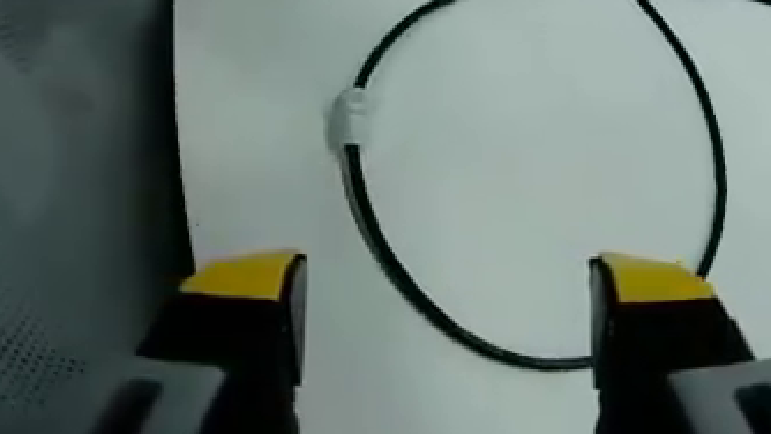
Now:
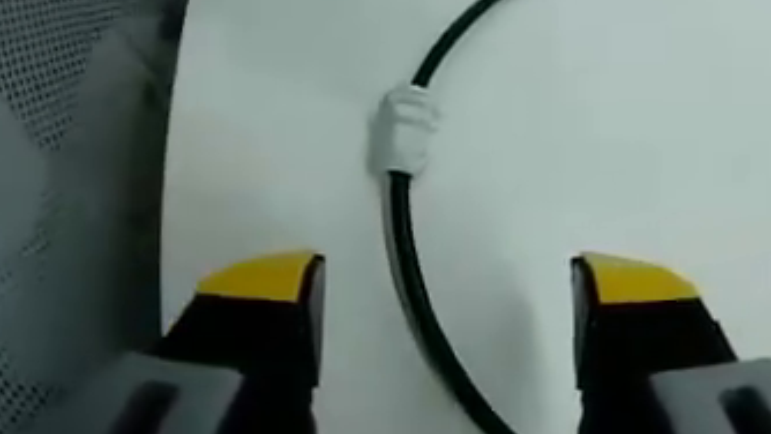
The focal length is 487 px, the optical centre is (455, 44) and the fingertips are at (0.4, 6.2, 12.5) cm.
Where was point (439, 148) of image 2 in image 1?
[379, 128]
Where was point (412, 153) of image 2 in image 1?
[361, 134]
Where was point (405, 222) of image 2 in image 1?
[359, 179]
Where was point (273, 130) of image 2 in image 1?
[256, 119]
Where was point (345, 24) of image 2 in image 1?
[299, 40]
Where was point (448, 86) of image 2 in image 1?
[380, 86]
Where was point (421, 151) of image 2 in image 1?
[367, 131]
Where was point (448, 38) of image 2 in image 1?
[381, 48]
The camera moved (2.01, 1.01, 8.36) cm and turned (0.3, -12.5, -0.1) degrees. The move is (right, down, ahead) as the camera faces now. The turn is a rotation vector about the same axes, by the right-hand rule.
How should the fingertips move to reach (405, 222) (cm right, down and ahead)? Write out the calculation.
Same point in image 1: (359, 179)
Lens distortion: small
Without the rotation = (359, 179) rotated by (-0.3, 12.5, 0.1) degrees = (466, 179)
Parallax in x = 466 - 405 = 61 px
Pixels from centre = 466 - 455 = 11 px
Depth = (focal length * move right - pixels from centre * move ahead) / parallax = (487 * 2.01 - 11 * 8.36) / 61 = (978.87 - 91.96) / 61 = 886.91 / 61 = 14.5 cm
Right of the camera: about -1.6 cm
Down from the camera: about 5.6 cm
Offset = (right, down, depth) - fingertips = (-1.6, 5.6, 14.5) - (0.4, 6.2, 12.5) = (-2.0, -0.6, 2.0) cm
Between the fingers? no
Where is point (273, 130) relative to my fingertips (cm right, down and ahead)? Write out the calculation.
Same point in image 1: (256, 119)
Lens distortion: small
Without the rotation = (256, 119) rotated by (-0.3, 12.5, 0.1) degrees = (371, 117)
Parallax in x = 371 - 273 = 98 px
Pixels from centre = 371 - 455 = -84 px
Depth = (focal length * move right - pixels from centre * move ahead) / parallax = (487 * 2.01 - (-84) * 8.36) / 98 = (978.87 - (-702.24)) / 98 = 1681.11 / 98 = 17.2 cm
Right of the camera: about -6.8 cm
Down from the camera: about 3.2 cm
Offset = (right, down, depth) - fingertips = (-6.8, 3.2, 17.2) - (0.4, 6.2, 12.5) = (-7.2, -3.0, 4.7) cm
Between the fingers? no
